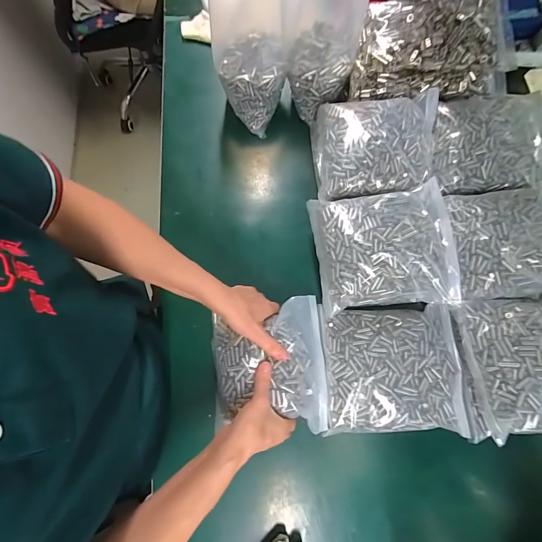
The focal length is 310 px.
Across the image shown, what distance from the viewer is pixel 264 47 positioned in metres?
0.550

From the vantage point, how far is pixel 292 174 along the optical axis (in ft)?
2.030

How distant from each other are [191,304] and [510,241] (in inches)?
18.48

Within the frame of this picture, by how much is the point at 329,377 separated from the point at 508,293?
0.887ft

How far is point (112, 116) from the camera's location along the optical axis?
1462 millimetres

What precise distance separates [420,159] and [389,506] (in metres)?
0.511

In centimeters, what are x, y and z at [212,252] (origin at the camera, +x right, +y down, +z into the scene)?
(-10.3, -3.3, 54.1)

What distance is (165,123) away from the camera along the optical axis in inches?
24.59

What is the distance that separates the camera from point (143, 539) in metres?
0.272

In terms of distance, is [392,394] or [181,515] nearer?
[181,515]

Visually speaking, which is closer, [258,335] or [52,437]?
[52,437]

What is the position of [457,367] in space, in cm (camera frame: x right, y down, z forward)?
(27.1, 14.1, 46.3)

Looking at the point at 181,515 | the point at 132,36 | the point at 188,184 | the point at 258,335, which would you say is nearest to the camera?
the point at 181,515

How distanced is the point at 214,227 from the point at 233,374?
0.256 metres

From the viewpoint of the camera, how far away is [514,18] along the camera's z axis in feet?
2.050

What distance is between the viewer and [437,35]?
0.486 m

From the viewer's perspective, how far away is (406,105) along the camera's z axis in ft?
1.652

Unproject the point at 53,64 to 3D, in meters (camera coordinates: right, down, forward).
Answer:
(-0.872, -0.826, 1.237)

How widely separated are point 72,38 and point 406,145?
1.309 m

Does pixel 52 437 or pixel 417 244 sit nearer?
pixel 52 437

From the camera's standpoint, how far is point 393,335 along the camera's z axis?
0.467m

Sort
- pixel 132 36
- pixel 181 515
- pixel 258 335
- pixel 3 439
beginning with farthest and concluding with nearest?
pixel 132 36, pixel 258 335, pixel 181 515, pixel 3 439

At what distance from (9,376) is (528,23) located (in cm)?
96.3
